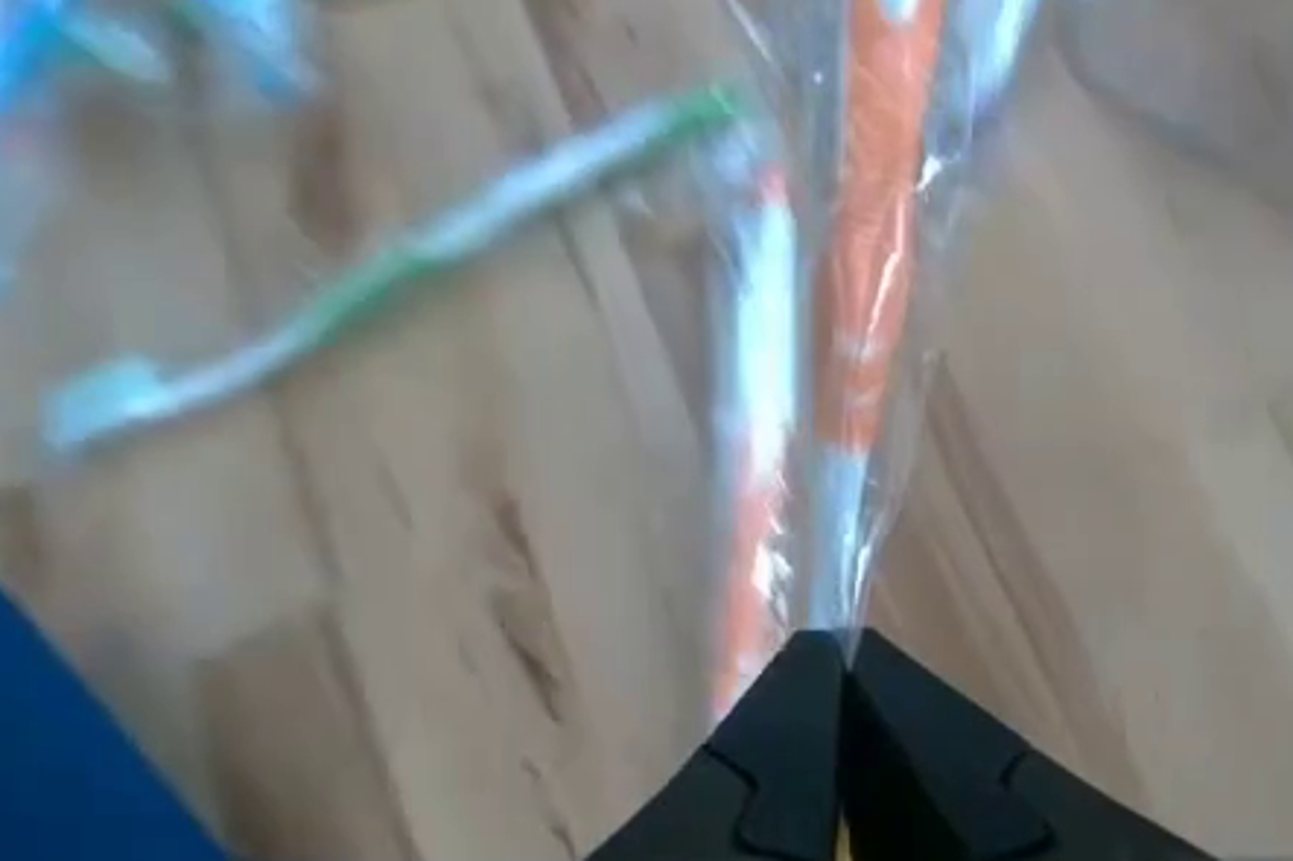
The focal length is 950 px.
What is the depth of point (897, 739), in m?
0.07
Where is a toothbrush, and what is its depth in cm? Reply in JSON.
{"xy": [118, 398], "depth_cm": 23.0}
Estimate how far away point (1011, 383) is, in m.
0.19
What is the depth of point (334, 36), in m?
0.24
